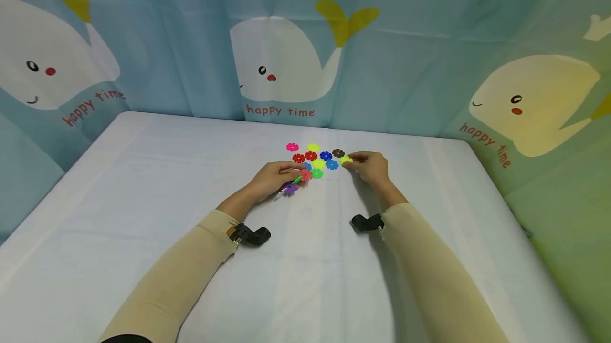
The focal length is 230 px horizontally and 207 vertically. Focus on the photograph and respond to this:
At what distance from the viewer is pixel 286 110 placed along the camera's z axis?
61.2 cm

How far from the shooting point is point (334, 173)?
21.57 inches

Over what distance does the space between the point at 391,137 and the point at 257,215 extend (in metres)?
0.489

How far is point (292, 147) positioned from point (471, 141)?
529 millimetres

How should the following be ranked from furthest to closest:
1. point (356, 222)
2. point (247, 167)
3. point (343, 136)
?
1. point (343, 136)
2. point (247, 167)
3. point (356, 222)

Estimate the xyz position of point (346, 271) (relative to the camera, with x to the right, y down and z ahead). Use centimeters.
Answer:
(9.3, 19.9, 40.3)

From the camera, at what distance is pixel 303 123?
0.659m

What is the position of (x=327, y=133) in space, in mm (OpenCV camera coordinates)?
(97, -122, 654)

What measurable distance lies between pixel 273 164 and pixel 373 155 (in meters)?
0.233

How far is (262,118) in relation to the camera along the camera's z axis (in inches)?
25.37

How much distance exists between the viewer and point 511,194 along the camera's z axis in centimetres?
53.5

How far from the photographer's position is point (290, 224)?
18.01 inches

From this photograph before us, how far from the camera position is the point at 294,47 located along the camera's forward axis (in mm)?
470

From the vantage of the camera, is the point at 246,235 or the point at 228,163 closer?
the point at 246,235

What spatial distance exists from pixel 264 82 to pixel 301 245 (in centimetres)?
41.1

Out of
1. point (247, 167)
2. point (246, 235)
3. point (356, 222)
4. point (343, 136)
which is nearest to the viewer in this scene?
point (246, 235)

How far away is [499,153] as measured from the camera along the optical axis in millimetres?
606

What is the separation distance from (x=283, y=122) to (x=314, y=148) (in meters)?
0.135

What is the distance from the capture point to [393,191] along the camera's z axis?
0.438 m

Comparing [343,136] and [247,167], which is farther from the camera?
[343,136]

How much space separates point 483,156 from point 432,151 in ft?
0.502

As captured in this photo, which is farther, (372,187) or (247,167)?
(247,167)

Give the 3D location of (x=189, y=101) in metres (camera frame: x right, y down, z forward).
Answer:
(-0.277, -0.207, 0.603)
